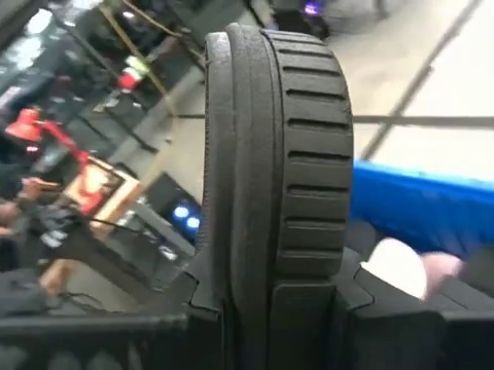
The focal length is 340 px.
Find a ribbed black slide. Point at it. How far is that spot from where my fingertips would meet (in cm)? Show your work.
Where the fingertips would meet: at (267, 239), depth ≈ 10.9 cm
Ribbed black slide: at (277, 185), depth ≈ 6.6 cm
Forward = object depth − fingertip depth = 6.6 − 10.9 = -4.3 cm
Right of the fingertips ≈ -0.2 cm
Down from the fingertips ≈ -1.8 cm
Total distance = √(forward² + right² + down²) = √((-4.3)² + (-0.2)² + (-1.8)²) = 4.7 cm
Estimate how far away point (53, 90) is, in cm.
396.2
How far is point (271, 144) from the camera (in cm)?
6.5
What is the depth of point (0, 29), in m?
3.610
